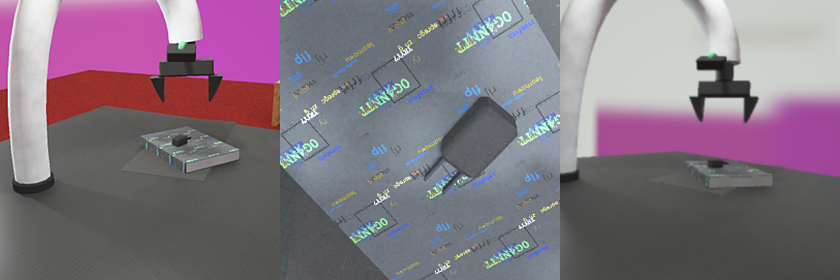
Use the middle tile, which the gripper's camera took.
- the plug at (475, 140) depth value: 9.0 in
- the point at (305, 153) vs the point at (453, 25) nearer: The point at (453, 25)
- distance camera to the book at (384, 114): 9.8 in
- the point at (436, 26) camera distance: 9.0 in
